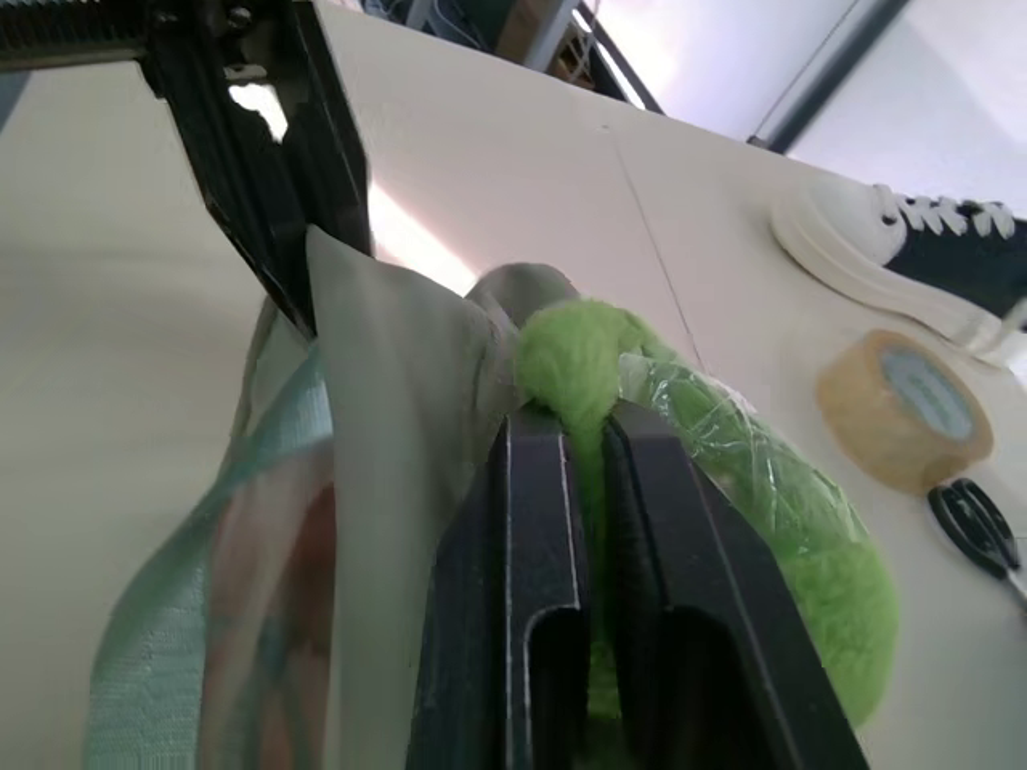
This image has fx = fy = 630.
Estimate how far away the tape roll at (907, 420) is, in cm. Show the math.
Real span ≈ 10.4 cm
Edges: (851, 349), (950, 475)
Apparent span = √((950 - 851)² + (475 - 349)²) = 160 px
Depth = focal length × real span / apparent span = 630 × 10.4 / 160 = 41.0 cm
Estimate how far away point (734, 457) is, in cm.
9.9
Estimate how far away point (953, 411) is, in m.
0.42
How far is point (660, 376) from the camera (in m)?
0.10
